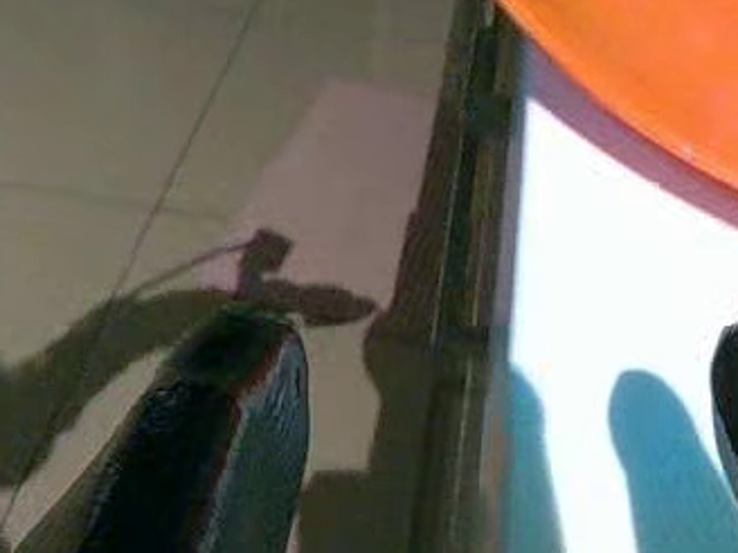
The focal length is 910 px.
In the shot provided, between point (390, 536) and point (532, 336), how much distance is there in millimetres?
775

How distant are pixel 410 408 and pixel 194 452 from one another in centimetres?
90.9

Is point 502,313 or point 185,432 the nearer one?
point 185,432

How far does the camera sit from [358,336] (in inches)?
40.57

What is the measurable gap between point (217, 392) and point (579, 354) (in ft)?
0.240

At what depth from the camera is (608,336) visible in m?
0.139

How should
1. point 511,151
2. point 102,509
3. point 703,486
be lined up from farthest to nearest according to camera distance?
point 511,151 > point 703,486 > point 102,509

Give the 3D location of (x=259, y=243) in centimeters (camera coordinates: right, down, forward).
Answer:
(-13.0, -3.9, 111.7)

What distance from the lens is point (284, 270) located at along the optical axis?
1.091 meters

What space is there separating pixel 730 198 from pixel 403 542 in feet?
2.493

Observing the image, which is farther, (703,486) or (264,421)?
(703,486)

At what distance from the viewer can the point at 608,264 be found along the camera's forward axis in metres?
0.150

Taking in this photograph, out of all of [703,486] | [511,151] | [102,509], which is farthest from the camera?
[511,151]

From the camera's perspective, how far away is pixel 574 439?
0.126 m

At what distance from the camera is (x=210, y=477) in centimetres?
6.9

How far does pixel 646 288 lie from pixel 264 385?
0.084 metres

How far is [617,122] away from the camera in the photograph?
17.5cm

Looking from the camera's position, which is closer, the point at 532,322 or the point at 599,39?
the point at 532,322

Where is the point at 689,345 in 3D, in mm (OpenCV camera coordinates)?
(50, 11, 138)

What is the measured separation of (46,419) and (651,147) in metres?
0.879

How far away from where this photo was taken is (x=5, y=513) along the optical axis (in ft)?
2.889

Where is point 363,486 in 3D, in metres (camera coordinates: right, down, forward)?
(-0.005, 0.208, 0.909)

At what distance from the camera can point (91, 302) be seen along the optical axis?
1.048 m
